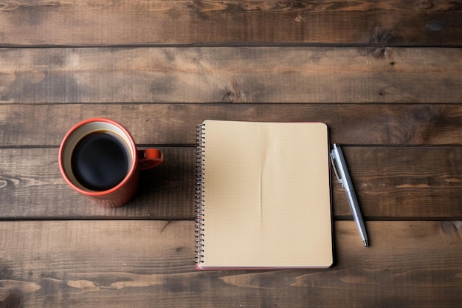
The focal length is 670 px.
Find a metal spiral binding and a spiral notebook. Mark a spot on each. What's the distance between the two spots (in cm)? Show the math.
Metal spiral binding: pixel (199, 190), depth ≈ 86.8 cm
Spiral notebook: pixel (262, 196), depth ≈ 86.5 cm
Difference across the image ≈ 8.2 cm
Depth difference = 86.8 − 86.5 = 0.3 cm
Straight-line distance = √(difference across the image² + depth difference²) = √(8.2² + 0.3²) = 8.2 cm
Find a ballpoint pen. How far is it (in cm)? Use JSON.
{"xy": [347, 188], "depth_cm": 87.3}
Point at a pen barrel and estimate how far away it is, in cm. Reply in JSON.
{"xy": [356, 213], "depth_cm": 86.8}
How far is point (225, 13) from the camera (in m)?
0.941
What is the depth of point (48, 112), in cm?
89.5
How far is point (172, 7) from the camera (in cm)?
94.1
